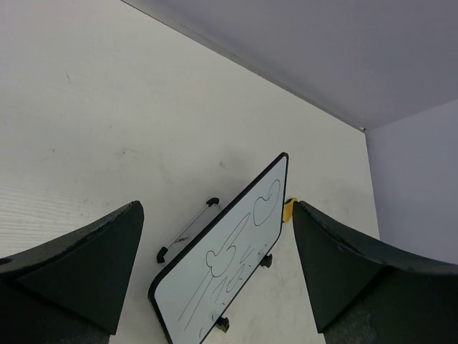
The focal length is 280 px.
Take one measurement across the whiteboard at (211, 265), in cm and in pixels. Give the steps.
True size ≈ 29.8 cm
Edges: (163, 330), (287, 163)
Size in pixels = sqrt((287 - 163)^2 + (330 - 163)^2) = 208 px
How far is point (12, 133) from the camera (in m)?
0.357
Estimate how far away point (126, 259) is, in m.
0.127
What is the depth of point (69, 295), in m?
0.083
